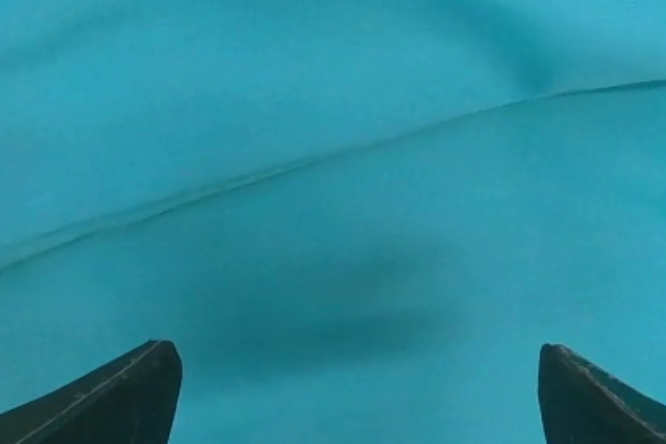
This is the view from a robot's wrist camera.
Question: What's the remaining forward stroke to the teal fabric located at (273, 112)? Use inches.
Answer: Close to 2.6 inches.

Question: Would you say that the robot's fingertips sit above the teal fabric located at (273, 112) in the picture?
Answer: No.

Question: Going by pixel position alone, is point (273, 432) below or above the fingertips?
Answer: In the photo, point (273, 432) is below the fingertips.

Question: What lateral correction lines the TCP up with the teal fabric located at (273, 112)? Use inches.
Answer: Close to 0.9 inches left.

